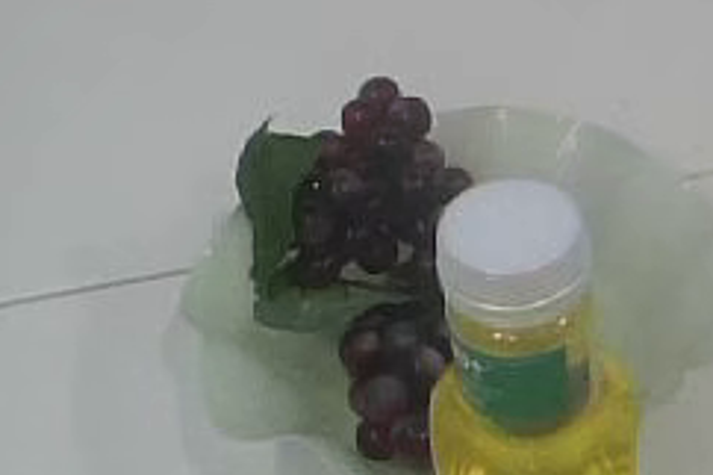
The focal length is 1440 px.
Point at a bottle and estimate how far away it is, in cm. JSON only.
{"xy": [531, 411], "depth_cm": 39.6}
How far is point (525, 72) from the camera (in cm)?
75.9
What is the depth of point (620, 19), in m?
0.787
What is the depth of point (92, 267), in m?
0.674
